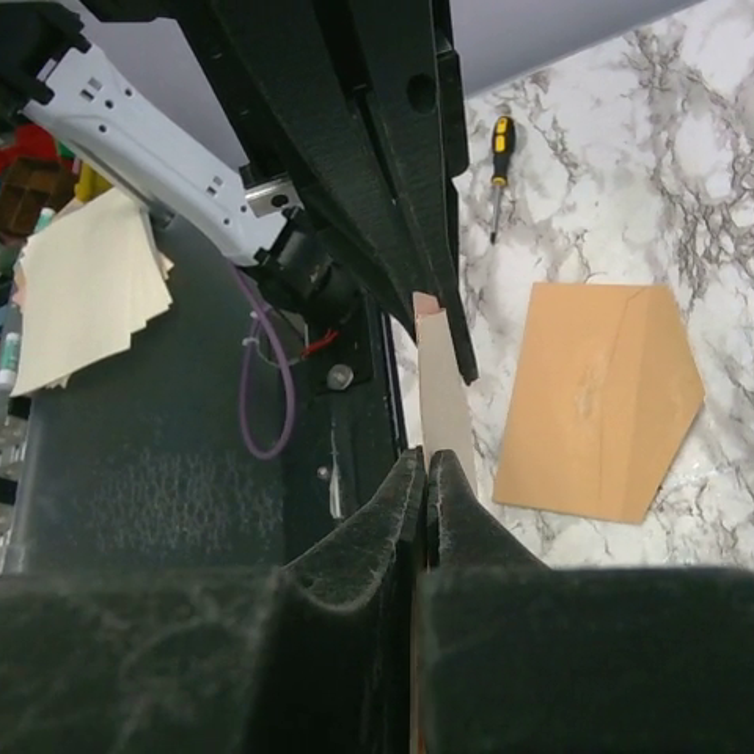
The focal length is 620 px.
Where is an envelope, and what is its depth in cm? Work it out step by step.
Pixel: (608, 393)
Edge pixels: (515, 382), (694, 415)
Size in pixels = √((694 - 515)² + (415 - 382)²) = 182 px
True size ≈ 16.1 cm
Depth = focal length × true size / size in pixels = 620 × 16.1 / 182 = 54.8 cm
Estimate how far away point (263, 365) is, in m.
0.694
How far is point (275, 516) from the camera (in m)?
0.612
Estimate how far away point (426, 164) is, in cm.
16.6
